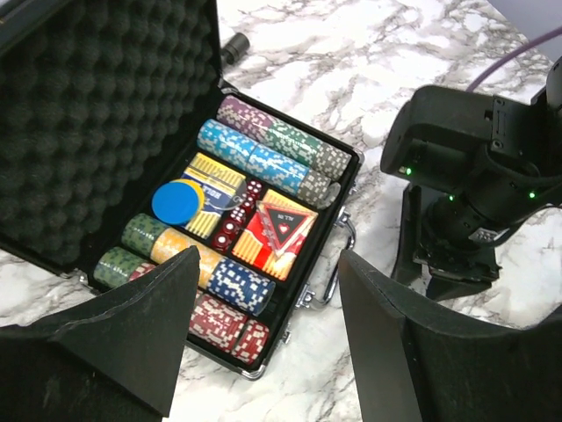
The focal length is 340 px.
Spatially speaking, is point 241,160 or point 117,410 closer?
point 117,410

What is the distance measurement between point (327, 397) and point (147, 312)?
0.323 meters

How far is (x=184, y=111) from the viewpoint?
1.352 feet

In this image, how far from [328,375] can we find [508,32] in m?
0.685

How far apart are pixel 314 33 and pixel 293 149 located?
26.3 cm

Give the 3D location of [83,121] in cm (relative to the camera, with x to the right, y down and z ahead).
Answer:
(-16.0, -7.5, 27.3)

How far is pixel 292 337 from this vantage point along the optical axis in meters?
0.378

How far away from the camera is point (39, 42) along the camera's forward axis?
20.8 centimetres

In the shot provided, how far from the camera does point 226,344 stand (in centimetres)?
32.5

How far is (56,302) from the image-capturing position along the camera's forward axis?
0.360m

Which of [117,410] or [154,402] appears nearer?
[117,410]

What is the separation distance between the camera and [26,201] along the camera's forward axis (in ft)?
0.846

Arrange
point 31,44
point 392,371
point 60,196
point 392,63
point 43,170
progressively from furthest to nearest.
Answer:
point 392,63 > point 60,196 > point 43,170 > point 31,44 > point 392,371

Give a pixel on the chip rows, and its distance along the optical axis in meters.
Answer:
(263, 158), 0.406 meters

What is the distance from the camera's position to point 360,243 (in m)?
0.432

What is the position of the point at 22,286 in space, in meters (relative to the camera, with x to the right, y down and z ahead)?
(-0.278, 0.075, 0.362)

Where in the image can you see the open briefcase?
(96,114)

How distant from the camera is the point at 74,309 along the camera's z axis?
0.084 metres

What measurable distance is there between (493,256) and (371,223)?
6.02 inches
